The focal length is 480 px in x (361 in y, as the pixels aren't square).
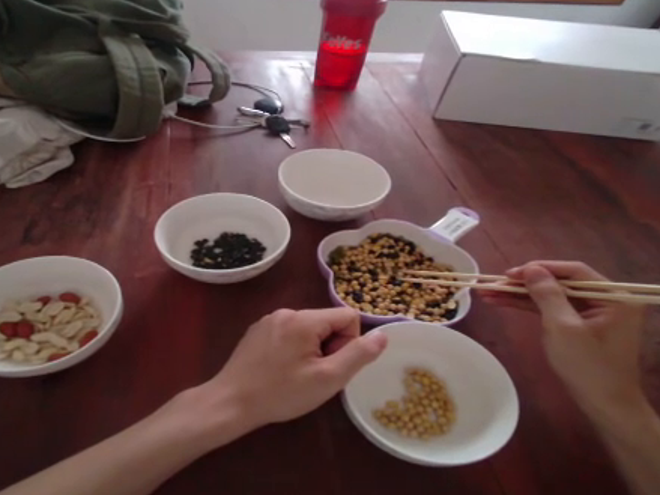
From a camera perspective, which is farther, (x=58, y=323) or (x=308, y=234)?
(x=308, y=234)

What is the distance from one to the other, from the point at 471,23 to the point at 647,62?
251 millimetres

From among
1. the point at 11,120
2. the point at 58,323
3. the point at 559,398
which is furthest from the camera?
the point at 11,120

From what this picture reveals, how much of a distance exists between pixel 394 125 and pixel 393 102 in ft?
0.295

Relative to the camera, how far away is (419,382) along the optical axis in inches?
15.57

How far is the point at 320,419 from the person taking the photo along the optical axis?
1.202ft

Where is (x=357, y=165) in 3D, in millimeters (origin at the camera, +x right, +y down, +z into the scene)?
(28, -117, 508)

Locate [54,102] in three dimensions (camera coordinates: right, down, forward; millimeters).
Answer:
(-315, -220, 494)

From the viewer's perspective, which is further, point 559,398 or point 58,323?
point 559,398

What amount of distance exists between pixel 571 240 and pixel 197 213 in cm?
40.5

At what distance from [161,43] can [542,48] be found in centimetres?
52.1

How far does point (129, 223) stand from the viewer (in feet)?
1.543

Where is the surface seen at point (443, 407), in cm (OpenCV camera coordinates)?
(8.1, 15.5, 38.4)

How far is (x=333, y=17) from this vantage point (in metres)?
0.630

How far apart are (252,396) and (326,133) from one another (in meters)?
0.477

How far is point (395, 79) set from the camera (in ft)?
2.645

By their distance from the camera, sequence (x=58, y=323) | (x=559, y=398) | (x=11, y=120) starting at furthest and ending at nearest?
(x=11, y=120), (x=559, y=398), (x=58, y=323)

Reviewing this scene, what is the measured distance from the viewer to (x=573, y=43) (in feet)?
2.298

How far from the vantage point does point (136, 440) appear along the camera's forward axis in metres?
0.286

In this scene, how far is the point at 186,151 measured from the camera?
0.569 metres

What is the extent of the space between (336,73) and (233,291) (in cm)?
50.9

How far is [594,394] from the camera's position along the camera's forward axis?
0.350m
